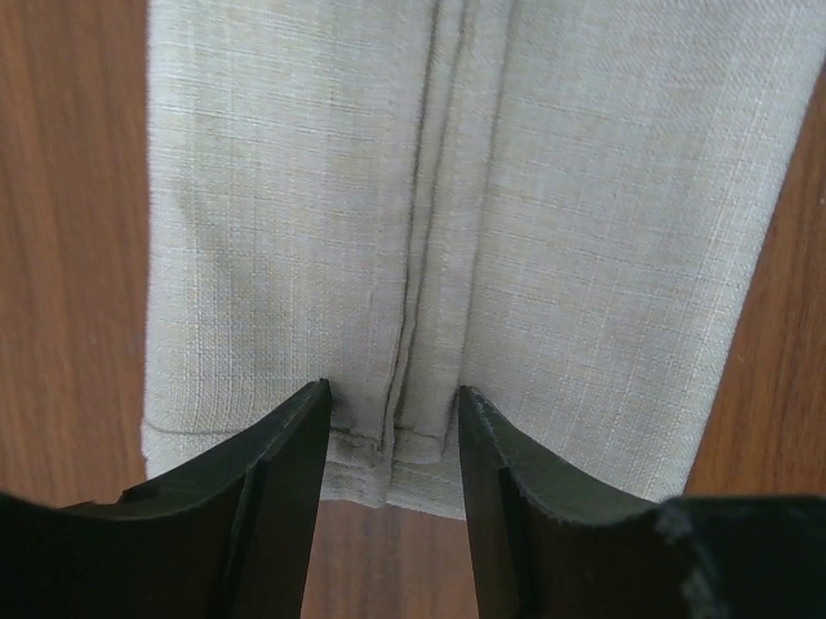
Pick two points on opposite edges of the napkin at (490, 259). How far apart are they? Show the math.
Physical size ≈ 17.3 cm
Edges: (150, 259), (755, 259)
Size in the image = 755 - 150 = 605 px
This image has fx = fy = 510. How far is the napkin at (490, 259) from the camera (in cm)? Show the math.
Distance = focal length * physical size / size in the image = 510 * 17.3 / 605 = 14.6 cm
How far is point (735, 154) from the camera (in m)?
0.133
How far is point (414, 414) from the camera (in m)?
0.156
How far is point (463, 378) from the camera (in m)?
0.155
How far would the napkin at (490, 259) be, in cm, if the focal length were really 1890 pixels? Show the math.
Distance = focal length * physical size / size in the image = 1890 * 17.3 / 605 = 54.0 cm
